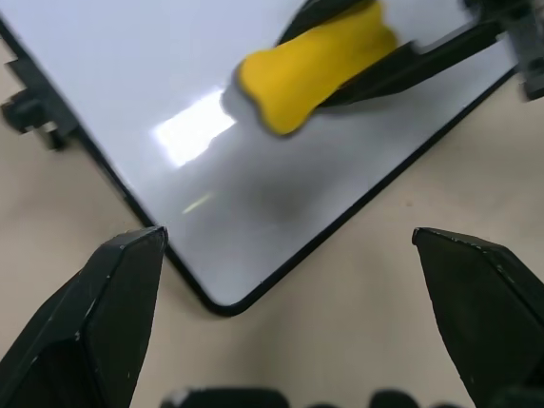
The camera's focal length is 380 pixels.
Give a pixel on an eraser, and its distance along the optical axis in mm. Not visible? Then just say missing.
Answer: [314, 64], 159 millimeters
